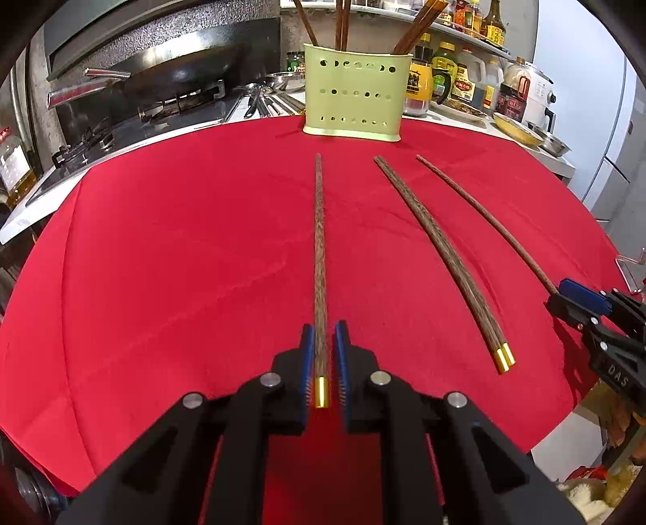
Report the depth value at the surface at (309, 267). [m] Somewhere near 0.164 m.
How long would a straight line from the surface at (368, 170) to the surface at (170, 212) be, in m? I'd say 0.206 m.
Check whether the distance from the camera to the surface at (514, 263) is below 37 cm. yes
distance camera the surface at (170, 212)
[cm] Approximately 20.1 cm.
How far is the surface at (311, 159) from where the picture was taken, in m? Approximately 0.260 m.
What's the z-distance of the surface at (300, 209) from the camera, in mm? It's about 202 mm away.
